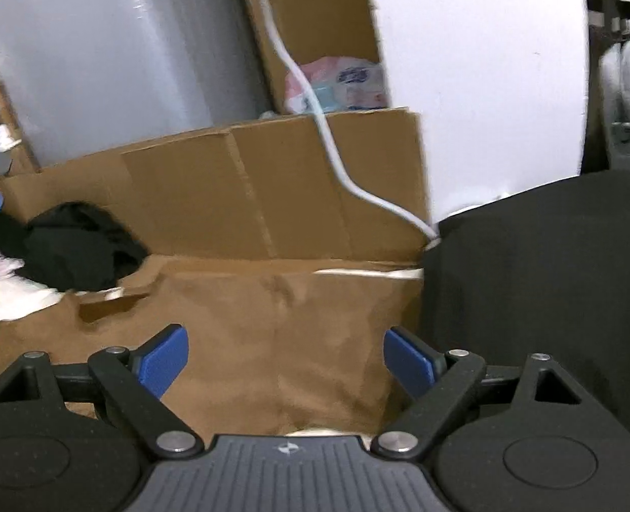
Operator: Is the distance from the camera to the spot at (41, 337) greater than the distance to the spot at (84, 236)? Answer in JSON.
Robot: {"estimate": false}
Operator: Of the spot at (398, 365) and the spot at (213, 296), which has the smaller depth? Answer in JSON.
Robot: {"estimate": "spot at (398, 365)"}
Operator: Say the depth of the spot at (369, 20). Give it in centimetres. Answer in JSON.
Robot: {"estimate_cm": 60.7}
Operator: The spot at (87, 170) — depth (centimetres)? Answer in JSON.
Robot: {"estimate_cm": 60.8}
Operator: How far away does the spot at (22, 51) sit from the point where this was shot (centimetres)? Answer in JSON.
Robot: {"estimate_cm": 49.2}
